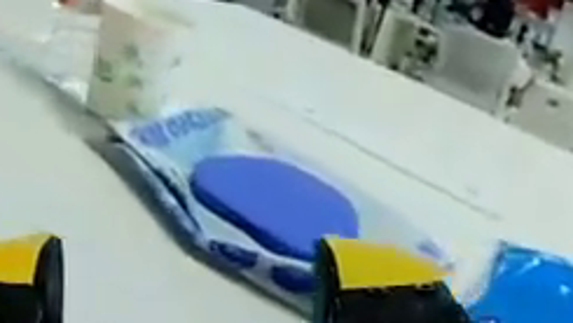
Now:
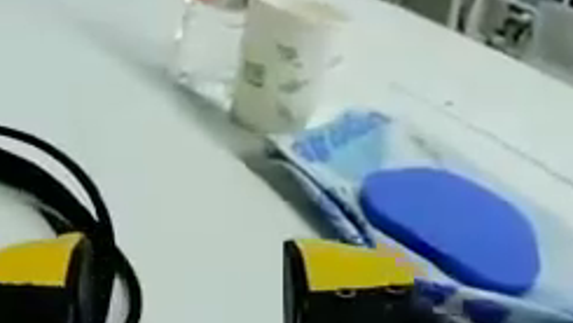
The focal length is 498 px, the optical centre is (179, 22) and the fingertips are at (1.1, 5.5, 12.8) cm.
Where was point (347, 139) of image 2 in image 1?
[187, 130]
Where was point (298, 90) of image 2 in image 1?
[141, 86]
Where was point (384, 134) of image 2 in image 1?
[223, 127]
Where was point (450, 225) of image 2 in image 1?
[269, 205]
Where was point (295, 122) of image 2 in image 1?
[142, 115]
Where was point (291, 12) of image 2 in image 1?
[134, 16]
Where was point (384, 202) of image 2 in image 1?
[211, 183]
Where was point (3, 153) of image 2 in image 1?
out of view
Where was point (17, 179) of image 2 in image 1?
out of view
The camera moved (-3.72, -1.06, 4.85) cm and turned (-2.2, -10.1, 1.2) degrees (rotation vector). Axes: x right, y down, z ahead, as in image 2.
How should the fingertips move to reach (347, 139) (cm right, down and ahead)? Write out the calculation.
Same point in image 1: (187, 130)
Lens distortion: too large to triangulate
Depth by eye: about 28.5 cm
Right of the camera: about 10.2 cm
Down from the camera: about 7.1 cm
From the fingertips = (right, down, depth) - fingertips = (10.2, 7.1, 28.5) - (1.1, 5.5, 12.8) = (9.1, 1.6, 15.7) cm
If I closed now, would that point be between the fingertips? no
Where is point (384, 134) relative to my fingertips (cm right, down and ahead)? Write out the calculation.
Same point in image 1: (223, 127)
Lens distortion: too large to triangulate
Depth by eye: about 29.1 cm
Right of the camera: about 13.0 cm
Down from the camera: about 7.1 cm
From the fingertips = (right, down, depth) - fingertips = (13.0, 7.1, 29.1) - (1.1, 5.5, 12.8) = (11.9, 1.6, 16.3) cm
If I closed now, would that point be between the fingertips? no
